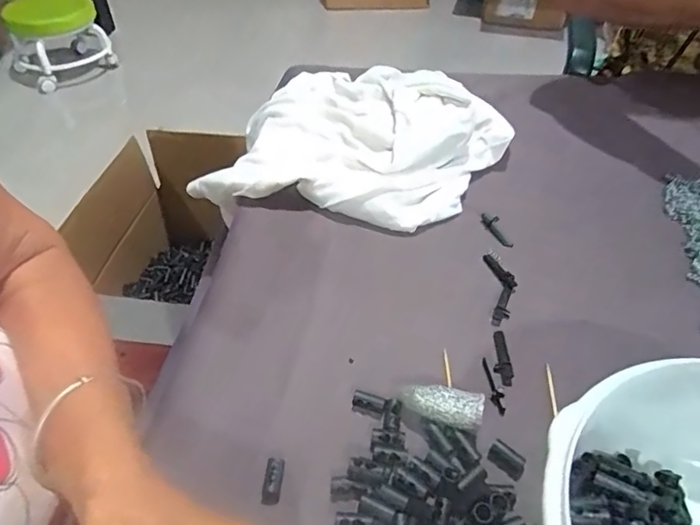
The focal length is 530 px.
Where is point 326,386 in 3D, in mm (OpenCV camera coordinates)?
(-14, 74, 315)

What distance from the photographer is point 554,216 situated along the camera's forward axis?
0.425 meters

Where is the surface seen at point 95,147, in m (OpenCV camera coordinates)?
(-0.805, -0.363, 1.668)

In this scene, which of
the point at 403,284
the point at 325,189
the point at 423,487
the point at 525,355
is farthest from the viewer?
the point at 325,189

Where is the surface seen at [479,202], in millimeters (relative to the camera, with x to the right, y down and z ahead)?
(105, -49, 431)

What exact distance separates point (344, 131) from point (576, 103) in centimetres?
25.8

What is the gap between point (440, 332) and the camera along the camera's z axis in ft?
1.127

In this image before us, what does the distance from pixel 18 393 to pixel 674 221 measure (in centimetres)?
44.3

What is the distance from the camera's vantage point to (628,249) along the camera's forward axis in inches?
15.52

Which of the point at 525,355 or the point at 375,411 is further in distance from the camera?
the point at 525,355

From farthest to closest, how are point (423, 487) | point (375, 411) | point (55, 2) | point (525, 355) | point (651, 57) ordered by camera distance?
point (55, 2), point (651, 57), point (525, 355), point (375, 411), point (423, 487)

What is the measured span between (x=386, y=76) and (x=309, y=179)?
14.3cm

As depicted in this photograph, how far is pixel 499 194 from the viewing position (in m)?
0.438

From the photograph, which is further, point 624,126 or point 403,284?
point 624,126

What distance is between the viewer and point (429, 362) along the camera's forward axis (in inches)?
12.82

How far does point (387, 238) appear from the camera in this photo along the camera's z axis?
0.404 m

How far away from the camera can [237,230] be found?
1.296 ft

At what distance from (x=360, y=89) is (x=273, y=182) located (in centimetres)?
13.6

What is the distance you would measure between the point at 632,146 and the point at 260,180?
0.353m

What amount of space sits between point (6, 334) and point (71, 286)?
0.144 ft

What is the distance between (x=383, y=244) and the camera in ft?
1.313

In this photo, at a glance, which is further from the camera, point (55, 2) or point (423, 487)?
point (55, 2)

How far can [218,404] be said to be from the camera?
0.304m
